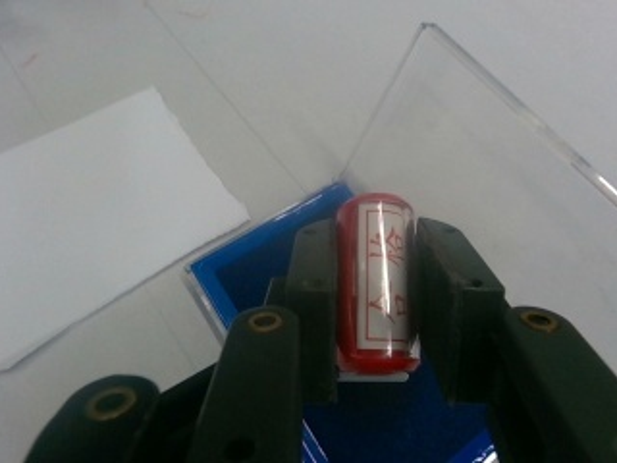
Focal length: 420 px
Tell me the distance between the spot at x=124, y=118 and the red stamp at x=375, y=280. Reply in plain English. From the spot at x=124, y=118 to the red stamp at x=375, y=280 it is 20.8 centimetres.
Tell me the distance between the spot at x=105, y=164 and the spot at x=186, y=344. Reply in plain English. From the spot at x=105, y=164 to the spot at x=186, y=344 it is 10.9 centimetres.
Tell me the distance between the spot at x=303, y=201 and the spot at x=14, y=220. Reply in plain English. From the spot at x=303, y=201 to the spot at x=14, y=220 it is 14.3 centimetres.
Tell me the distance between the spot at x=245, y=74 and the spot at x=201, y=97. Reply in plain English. From the spot at x=245, y=74 to the spot at x=201, y=97 it is 3.1 centimetres.
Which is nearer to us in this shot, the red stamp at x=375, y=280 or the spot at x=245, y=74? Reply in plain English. When the red stamp at x=375, y=280 and the spot at x=245, y=74 are compared by distance to the camera, the closer is the red stamp at x=375, y=280.
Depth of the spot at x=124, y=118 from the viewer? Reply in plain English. From the lens, the spot at x=124, y=118 is about 24.5 centimetres away.
